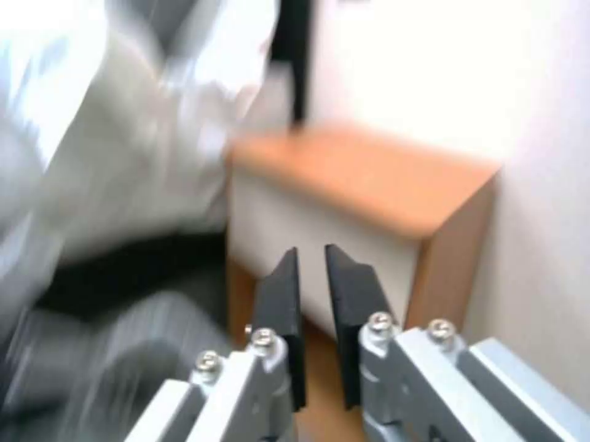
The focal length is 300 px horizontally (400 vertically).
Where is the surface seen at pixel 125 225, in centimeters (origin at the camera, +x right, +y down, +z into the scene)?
(-28.5, 0.3, 49.7)

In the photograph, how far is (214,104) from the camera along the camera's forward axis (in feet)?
1.99

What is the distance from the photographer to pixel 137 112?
412 mm

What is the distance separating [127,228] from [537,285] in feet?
2.43

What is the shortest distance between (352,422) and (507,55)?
571 millimetres

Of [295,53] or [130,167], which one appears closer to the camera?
[130,167]

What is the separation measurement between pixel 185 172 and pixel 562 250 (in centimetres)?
68.4

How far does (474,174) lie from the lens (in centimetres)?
48.6

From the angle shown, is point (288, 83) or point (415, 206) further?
point (288, 83)

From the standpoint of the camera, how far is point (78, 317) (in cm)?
52.1

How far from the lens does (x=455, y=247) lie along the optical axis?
0.42 m

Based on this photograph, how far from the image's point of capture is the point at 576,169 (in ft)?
1.58

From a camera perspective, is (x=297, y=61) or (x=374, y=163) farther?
(x=297, y=61)

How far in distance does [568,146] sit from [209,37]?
0.69m

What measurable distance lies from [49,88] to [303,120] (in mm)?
599

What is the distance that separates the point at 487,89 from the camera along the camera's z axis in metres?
0.54

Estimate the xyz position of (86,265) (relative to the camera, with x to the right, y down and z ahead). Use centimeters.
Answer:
(-36.0, 5.5, 51.2)

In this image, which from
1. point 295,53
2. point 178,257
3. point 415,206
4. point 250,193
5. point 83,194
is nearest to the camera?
point 415,206

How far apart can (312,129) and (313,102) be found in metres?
0.19

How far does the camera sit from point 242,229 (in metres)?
0.56

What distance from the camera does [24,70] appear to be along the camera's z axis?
12.81 inches

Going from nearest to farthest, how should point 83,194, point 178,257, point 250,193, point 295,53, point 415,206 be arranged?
point 415,206, point 83,194, point 250,193, point 178,257, point 295,53

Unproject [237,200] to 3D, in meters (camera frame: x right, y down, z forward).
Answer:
(-0.107, -0.031, 0.553)
